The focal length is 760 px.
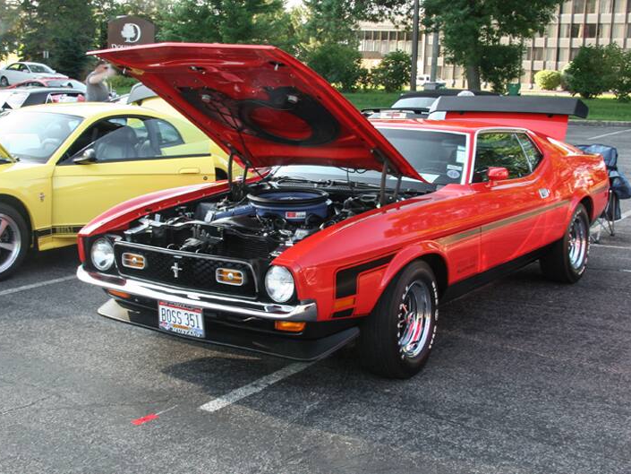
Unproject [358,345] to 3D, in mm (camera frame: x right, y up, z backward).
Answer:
(244, -615, -4349)

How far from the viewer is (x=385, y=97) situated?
3847 cm

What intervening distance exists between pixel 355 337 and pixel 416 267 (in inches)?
23.4

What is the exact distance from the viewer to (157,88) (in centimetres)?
494

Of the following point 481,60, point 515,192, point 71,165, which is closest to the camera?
point 515,192

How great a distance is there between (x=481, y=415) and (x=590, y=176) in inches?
145

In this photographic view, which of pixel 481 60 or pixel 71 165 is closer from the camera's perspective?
pixel 71 165

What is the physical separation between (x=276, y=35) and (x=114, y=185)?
29.2 meters

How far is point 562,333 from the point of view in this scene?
537cm

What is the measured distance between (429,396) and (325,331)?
0.71 m

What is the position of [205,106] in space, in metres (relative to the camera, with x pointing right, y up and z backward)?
(-0.74, 0.87, -5.11)

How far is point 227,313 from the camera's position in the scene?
4051 millimetres

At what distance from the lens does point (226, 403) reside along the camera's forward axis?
407 cm

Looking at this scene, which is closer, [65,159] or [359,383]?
[359,383]

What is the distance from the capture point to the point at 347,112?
432 cm

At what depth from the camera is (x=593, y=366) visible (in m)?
4.72

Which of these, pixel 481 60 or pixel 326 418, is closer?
pixel 326 418

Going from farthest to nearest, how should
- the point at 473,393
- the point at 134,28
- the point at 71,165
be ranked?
the point at 134,28, the point at 71,165, the point at 473,393

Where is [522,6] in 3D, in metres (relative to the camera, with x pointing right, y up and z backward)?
(8.47, 9.43, -31.51)

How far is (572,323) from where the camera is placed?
560 centimetres

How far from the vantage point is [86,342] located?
5026mm

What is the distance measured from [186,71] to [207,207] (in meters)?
1.15

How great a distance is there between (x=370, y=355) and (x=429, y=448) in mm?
811
